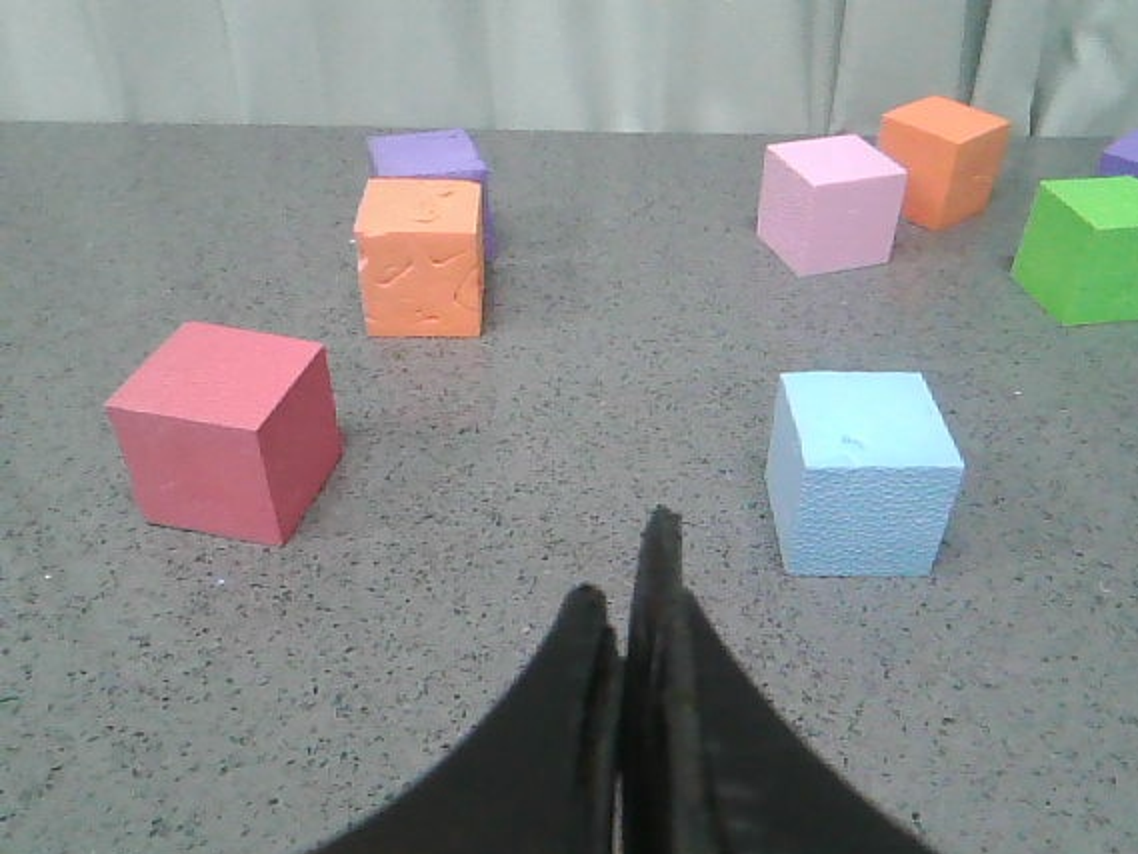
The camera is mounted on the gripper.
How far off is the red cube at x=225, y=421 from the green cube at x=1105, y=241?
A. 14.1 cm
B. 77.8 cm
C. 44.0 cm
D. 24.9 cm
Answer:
C.
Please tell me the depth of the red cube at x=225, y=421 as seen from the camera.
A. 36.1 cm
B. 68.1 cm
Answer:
A.
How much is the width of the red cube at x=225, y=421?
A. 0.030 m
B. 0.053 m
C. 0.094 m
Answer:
C.
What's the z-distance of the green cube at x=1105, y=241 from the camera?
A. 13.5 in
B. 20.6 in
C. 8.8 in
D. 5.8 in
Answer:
B.
